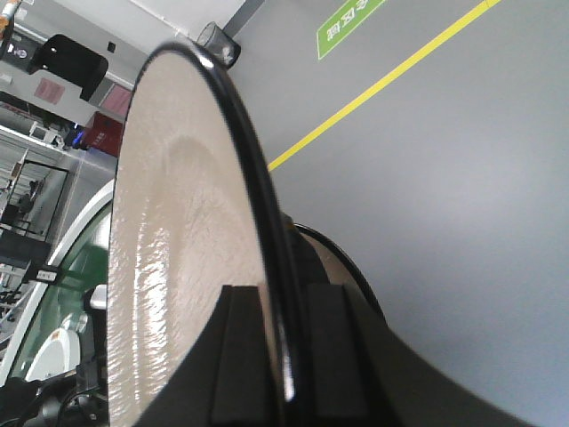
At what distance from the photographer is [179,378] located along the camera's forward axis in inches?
3.21

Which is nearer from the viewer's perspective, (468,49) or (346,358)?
(346,358)

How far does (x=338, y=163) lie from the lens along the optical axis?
1.867 m

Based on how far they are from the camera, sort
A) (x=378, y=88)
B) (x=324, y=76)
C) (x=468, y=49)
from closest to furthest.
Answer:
(x=468, y=49) → (x=378, y=88) → (x=324, y=76)

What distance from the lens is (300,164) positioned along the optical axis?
81.73 inches

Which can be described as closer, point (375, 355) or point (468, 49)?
point (375, 355)

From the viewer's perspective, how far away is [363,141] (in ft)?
5.869

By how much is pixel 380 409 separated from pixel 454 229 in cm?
134.7

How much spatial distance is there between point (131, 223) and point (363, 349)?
0.187 m

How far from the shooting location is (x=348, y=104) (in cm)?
196.9

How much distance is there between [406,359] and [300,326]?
0.071ft

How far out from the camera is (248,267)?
0.495ft

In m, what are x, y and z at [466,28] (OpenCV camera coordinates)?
(0.642, -0.619, 1.584)

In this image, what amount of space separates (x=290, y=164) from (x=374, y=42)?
2.201ft

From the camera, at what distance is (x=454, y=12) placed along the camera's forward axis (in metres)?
1.655

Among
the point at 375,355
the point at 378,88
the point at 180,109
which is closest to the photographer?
the point at 375,355

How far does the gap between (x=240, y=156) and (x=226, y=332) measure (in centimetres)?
4.3

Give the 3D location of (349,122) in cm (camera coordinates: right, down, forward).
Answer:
(27.7, -34.6, 190.9)

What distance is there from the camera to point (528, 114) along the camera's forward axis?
4.211 ft

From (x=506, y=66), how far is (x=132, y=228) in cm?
145.5

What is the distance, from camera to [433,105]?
1.571m

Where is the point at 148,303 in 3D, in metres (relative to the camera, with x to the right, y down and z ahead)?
(-0.073, 0.054, 0.234)

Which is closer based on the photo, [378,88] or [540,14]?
[540,14]
